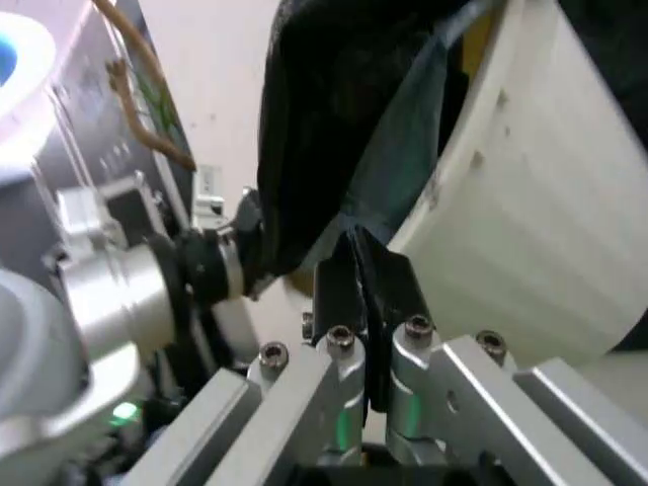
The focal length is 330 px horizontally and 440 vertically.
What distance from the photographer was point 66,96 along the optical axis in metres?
1.837

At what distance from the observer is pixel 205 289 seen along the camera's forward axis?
0.849 feet

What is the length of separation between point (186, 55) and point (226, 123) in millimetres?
144

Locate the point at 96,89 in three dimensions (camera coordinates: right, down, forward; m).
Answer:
(-1.121, -0.585, 1.639)

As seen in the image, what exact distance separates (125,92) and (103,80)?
53.4 cm

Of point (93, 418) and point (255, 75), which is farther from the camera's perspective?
point (255, 75)

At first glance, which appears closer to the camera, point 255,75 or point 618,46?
point 618,46

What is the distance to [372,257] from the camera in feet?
0.393

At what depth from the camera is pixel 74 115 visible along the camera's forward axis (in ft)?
6.048

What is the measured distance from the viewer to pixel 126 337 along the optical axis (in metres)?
0.221

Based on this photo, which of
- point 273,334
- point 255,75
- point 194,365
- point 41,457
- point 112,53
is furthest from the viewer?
point 112,53

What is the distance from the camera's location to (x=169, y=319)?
240 millimetres

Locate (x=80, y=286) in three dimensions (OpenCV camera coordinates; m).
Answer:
(-0.159, 0.021, 0.217)

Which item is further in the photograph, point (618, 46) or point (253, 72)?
point (253, 72)

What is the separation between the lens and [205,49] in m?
0.681

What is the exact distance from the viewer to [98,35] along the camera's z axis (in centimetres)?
151.0

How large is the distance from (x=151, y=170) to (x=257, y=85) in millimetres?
1146

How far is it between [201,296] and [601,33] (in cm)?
43.2

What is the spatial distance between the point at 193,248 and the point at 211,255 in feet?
0.045

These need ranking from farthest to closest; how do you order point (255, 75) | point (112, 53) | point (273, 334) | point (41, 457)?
point (112, 53) → point (273, 334) → point (255, 75) → point (41, 457)

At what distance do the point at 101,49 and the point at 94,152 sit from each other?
48.3 centimetres

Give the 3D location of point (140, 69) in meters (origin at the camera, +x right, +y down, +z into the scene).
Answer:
(-0.744, -0.546, 1.354)

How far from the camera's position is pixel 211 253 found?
0.858 ft
